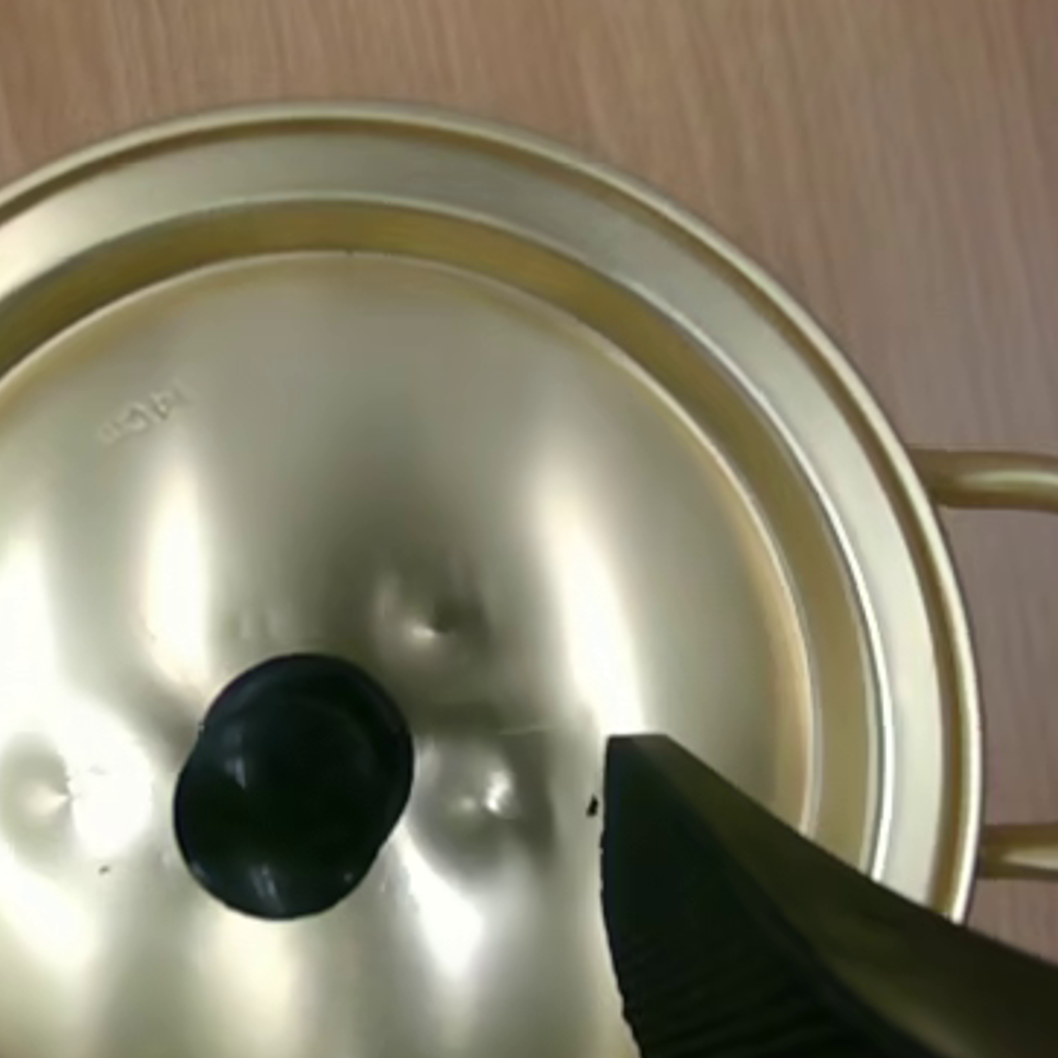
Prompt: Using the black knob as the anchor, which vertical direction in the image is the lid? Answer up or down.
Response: up

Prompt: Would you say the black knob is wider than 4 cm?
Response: nope

